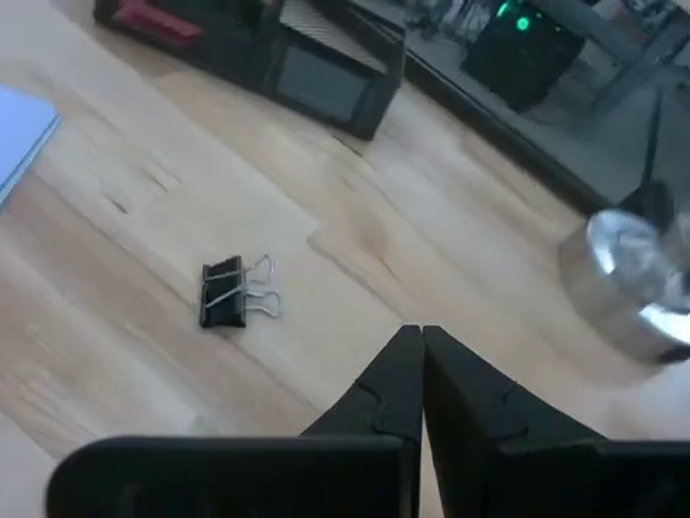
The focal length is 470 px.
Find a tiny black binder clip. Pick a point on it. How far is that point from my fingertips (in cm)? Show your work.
Where the fingertips would meet: at (422, 341), depth ~ 10.9 cm
Tiny black binder clip: at (229, 288), depth ~ 22.1 cm
Forward = object depth - fingertip depth = 22.1 - 10.9 = 11.2 cm
Right of the fingertips ~ -8.1 cm
Down from the fingertips ~ -0.6 cm
Distance = sqrt(forward**2 + right**2 + down**2) = sqrt(11.2**2 + (-8.1)**2 + (-0.6)**2) = 13.8 cm
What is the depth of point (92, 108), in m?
0.265
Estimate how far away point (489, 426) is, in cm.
6.2
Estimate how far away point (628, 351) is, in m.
0.340
